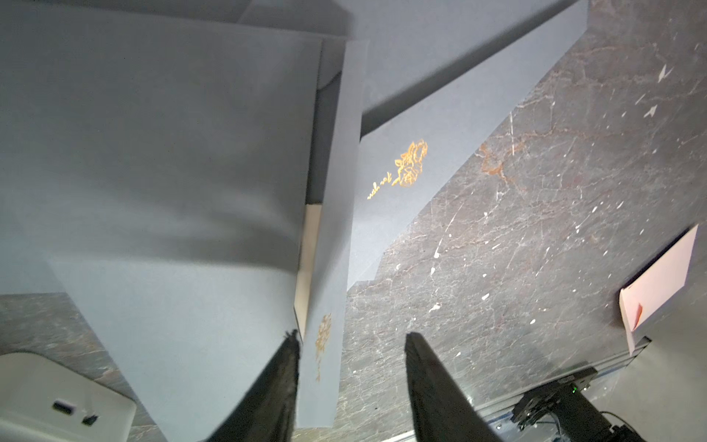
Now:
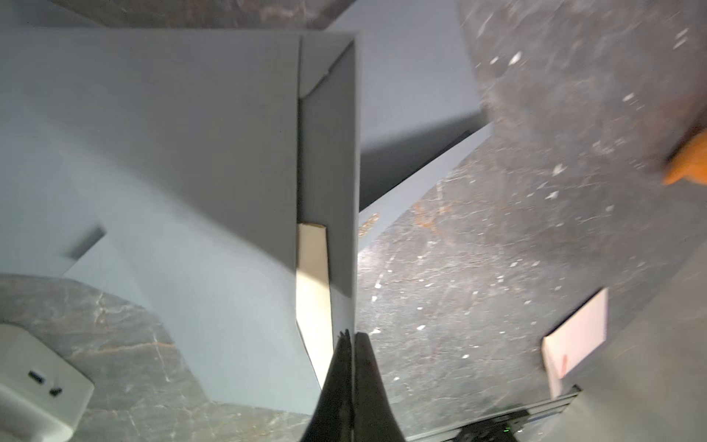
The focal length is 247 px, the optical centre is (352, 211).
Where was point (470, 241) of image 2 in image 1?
[546, 186]
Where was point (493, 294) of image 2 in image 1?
[568, 248]
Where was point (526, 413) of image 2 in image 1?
[593, 371]
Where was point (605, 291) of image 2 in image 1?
[695, 228]
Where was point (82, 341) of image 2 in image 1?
[108, 360]
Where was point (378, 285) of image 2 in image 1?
[437, 254]
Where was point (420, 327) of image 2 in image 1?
[484, 296]
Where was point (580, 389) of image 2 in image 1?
[650, 340]
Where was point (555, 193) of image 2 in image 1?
[654, 108]
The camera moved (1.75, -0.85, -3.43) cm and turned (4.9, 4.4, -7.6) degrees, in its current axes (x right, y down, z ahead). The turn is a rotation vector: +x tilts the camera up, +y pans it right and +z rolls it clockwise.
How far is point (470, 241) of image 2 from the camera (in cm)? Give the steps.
Match in image 1: (546, 186)
Lens distortion: small
Without the rotation = (546, 186) rotated by (-4.9, -4.4, 7.6) degrees = (517, 231)
Shift in x = 517 - 470 = 47 px
Pixels from centre = 517 - 352 = 165 px
Depth = (focal length * move right - pixels from centre * move ahead) / shift = (247 * 1.75 - 165 * (-3.43)) / 47 = (432.25 - (-565.95)) / 47 = 998.2 / 47 = 21.2 cm
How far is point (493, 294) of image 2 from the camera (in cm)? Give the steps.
Match in image 1: (568, 248)
Lens distortion: small
Without the rotation = (568, 248) rotated by (-4.9, -4.4, 7.6) degrees = (533, 293)
Shift in x = 533 - 493 = 40 px
Pixels from centre = 533 - 352 = 181 px
Depth = (focal length * move right - pixels from centre * move ahead) / shift = (247 * 1.75 - 181 * (-3.43)) / 40 = (432.25 - (-620.83)) / 40 = 1053.08 / 40 = 26.3 cm
